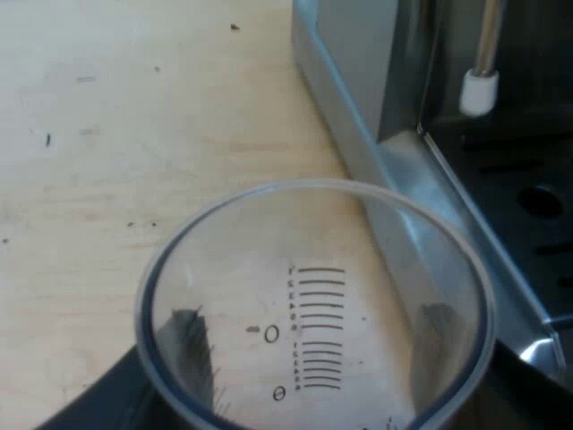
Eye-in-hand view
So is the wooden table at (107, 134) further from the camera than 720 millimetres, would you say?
No.
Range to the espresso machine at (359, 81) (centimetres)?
26.7 centimetres.
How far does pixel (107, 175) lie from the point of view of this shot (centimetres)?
31.2 centimetres.
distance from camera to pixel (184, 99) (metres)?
0.365 metres.
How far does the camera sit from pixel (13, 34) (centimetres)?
41.9 centimetres.
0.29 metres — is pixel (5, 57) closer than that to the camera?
No.
